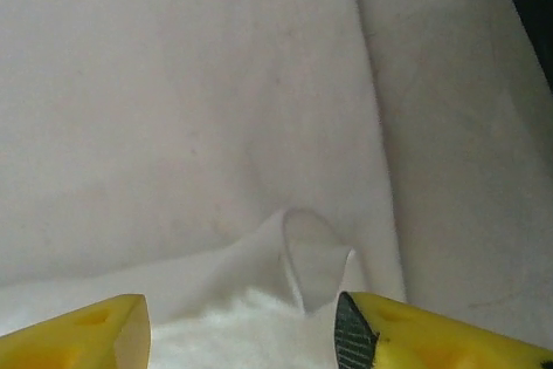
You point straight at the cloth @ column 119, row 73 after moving 1.5 inches to the left and 1.2 inches up.
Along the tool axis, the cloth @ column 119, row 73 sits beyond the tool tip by 2.7 inches.
